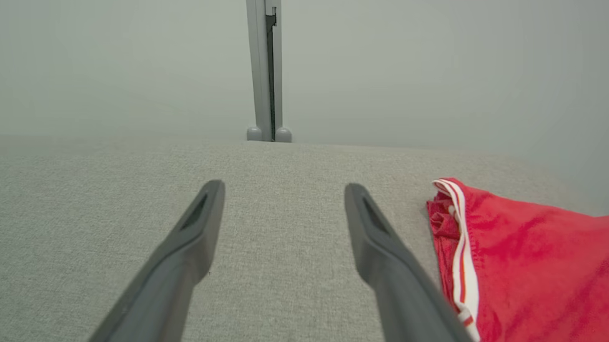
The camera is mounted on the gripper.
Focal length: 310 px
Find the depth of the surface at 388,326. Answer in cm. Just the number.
7.0
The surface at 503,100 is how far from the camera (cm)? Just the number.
64.3
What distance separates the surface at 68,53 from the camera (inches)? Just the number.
25.9
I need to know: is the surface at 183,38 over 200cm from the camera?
no
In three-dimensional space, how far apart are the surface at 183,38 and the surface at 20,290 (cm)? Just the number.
54.8
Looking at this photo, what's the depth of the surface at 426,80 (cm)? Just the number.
63.4
